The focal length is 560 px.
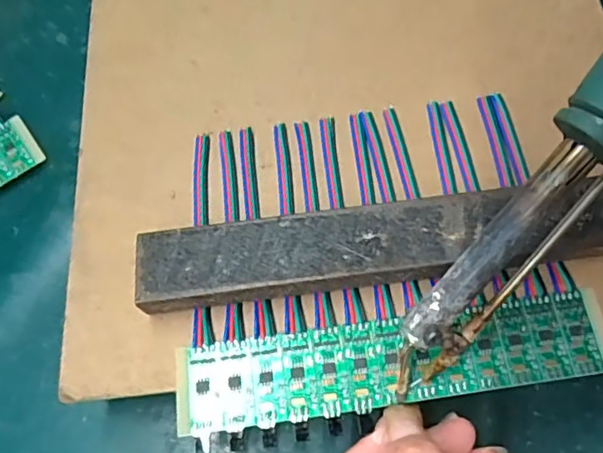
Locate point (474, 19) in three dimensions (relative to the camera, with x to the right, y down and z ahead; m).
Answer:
(0.086, -0.103, 0.276)

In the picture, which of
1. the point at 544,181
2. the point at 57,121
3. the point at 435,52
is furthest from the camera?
the point at 57,121

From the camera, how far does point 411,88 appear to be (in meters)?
0.263

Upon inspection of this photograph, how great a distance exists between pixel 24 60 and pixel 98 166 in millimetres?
118

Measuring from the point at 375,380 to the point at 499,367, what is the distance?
1.86 inches

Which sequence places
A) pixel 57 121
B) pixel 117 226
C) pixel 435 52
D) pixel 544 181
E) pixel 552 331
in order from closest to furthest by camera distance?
1. pixel 544 181
2. pixel 552 331
3. pixel 117 226
4. pixel 435 52
5. pixel 57 121

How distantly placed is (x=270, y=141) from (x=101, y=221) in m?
0.081

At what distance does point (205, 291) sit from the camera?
21.4 cm

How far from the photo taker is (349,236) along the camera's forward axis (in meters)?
0.218

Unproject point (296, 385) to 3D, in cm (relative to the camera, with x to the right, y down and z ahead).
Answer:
(-0.2, 6.0, 21.3)

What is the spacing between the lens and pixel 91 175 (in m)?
0.258

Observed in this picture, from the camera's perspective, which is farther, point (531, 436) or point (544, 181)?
point (531, 436)

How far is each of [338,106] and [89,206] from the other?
0.120 m

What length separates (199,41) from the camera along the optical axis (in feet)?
0.922

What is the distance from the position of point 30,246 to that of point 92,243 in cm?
5.8

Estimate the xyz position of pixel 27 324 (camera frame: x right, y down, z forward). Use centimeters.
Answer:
(-12.6, 4.5, 26.7)

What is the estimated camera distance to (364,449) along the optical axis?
0.651 ft

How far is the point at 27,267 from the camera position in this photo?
277mm

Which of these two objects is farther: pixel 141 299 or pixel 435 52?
pixel 435 52

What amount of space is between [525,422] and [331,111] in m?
0.162

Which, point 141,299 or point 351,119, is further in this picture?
point 351,119

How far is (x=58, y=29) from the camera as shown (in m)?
0.337

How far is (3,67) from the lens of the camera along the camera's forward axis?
32.7 cm
